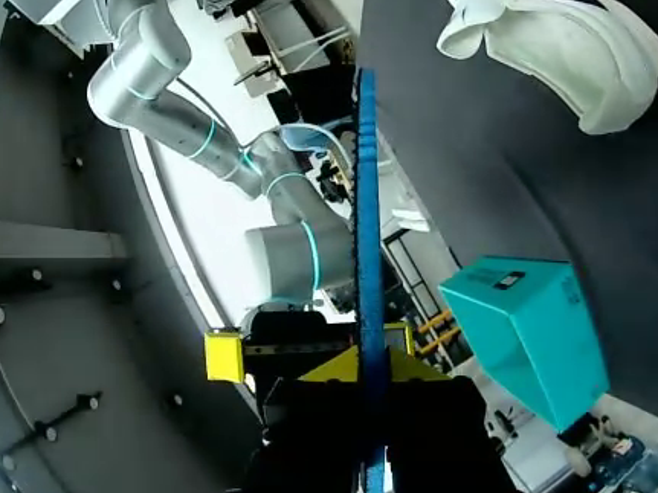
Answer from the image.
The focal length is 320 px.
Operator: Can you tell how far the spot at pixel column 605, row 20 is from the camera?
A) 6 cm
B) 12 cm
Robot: B
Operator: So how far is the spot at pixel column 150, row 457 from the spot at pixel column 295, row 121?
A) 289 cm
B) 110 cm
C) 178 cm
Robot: A
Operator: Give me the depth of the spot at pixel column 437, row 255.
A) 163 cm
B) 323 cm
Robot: B
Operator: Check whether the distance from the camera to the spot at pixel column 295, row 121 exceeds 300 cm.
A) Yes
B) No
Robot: B
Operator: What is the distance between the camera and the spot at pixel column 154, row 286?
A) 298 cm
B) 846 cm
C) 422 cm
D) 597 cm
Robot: A
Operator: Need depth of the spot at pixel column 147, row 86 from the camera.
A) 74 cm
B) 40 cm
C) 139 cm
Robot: B
